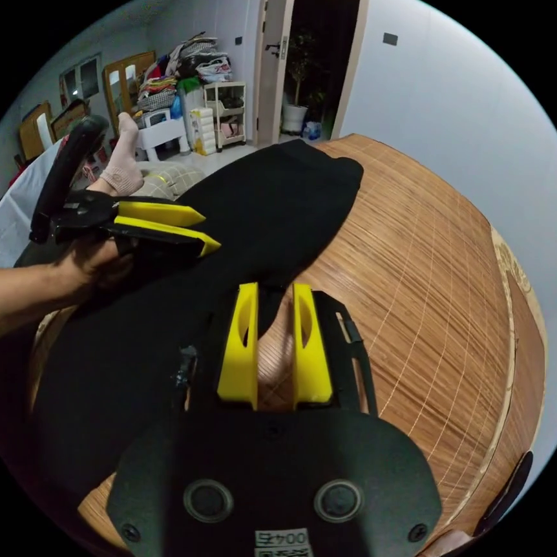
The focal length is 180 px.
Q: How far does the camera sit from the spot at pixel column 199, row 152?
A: 1968 mm
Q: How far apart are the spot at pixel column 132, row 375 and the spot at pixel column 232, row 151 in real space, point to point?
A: 2589 mm
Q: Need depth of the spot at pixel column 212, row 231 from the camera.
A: 239 mm
